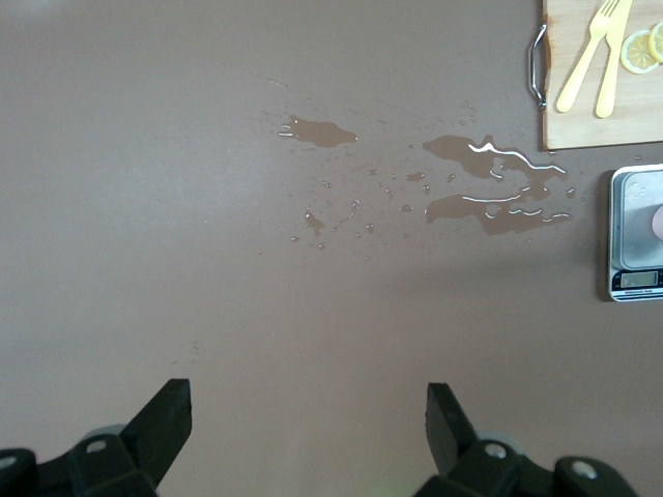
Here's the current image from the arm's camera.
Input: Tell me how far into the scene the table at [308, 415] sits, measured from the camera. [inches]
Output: 26.2
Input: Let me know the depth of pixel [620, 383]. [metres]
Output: 0.651
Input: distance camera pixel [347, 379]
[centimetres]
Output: 65.5
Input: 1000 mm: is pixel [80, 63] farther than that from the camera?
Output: no
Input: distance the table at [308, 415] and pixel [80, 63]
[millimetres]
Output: 644
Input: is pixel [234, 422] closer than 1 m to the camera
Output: yes
